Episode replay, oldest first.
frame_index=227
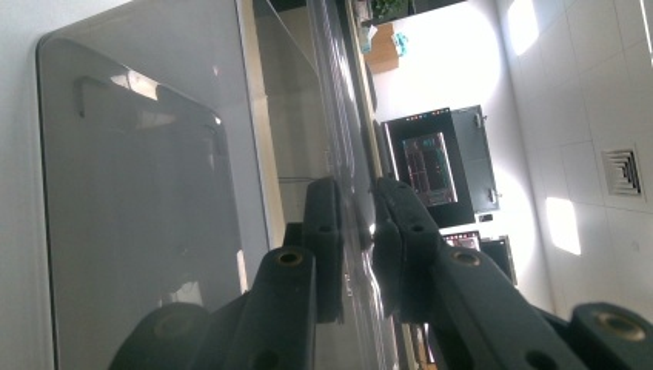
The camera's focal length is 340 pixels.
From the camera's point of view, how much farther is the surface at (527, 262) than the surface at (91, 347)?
3636 mm
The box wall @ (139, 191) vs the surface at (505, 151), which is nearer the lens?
the box wall @ (139, 191)
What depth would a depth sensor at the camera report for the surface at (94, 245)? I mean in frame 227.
157 mm
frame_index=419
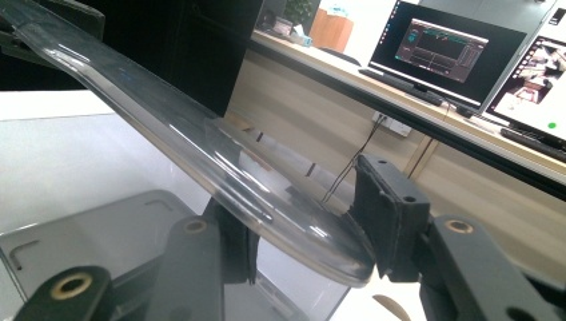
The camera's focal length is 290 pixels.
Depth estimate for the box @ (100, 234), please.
252 mm
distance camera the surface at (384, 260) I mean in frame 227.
82 mm
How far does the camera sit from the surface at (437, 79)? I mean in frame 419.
1458 mm
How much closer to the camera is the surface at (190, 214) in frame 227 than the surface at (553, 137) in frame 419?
1007 mm
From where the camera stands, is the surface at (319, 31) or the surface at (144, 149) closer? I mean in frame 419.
the surface at (144, 149)
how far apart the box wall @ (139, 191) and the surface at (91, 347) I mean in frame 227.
81 mm
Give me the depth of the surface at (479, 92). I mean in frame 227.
3862 mm
